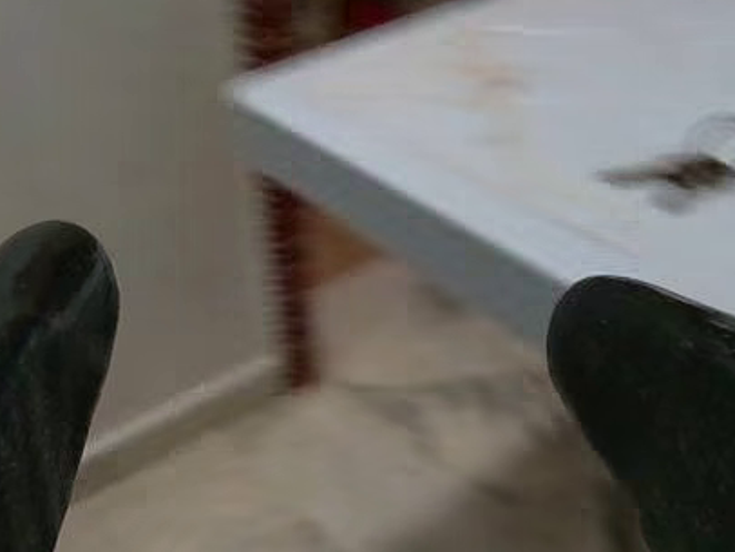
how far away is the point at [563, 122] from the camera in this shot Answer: 37 centimetres
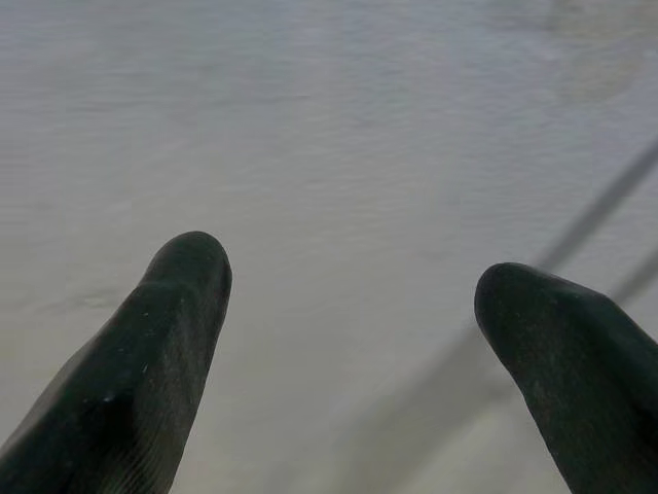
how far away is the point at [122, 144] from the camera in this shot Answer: 16 centimetres
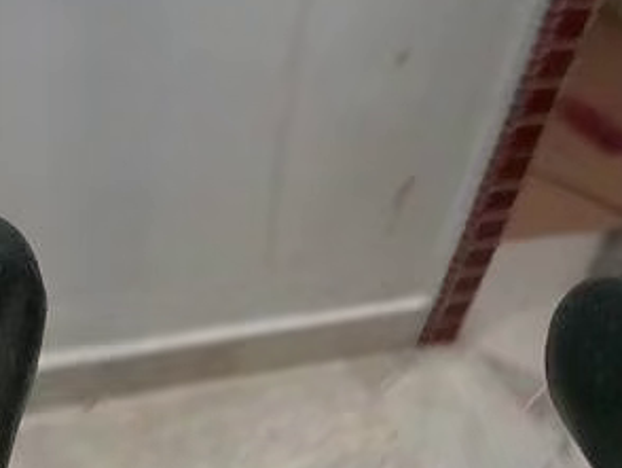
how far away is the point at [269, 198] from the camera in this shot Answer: 100 centimetres
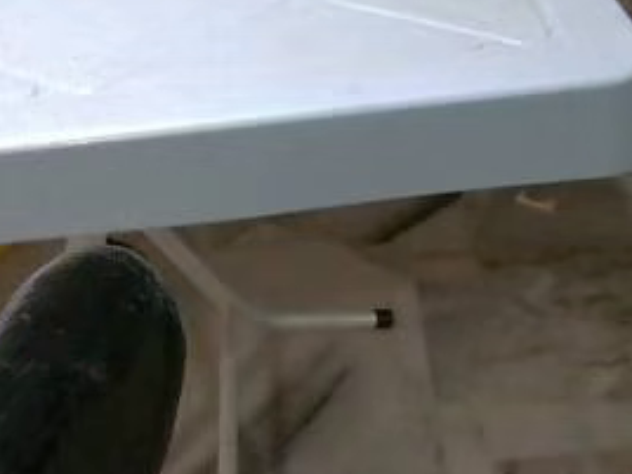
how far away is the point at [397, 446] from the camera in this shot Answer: 113 centimetres
